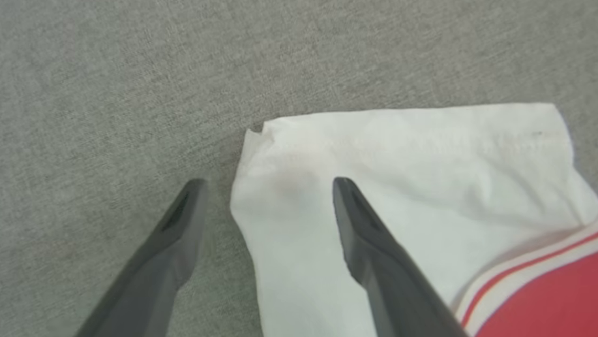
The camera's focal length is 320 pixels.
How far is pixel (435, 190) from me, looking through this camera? 5.3 in
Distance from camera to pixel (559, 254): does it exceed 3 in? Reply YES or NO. YES
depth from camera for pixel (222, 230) 5.1 in
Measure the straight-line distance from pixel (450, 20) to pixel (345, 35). 1.7 in
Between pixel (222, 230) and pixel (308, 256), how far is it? 1.5 in
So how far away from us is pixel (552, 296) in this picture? 5.9 in
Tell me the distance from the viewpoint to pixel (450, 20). 5.4 in
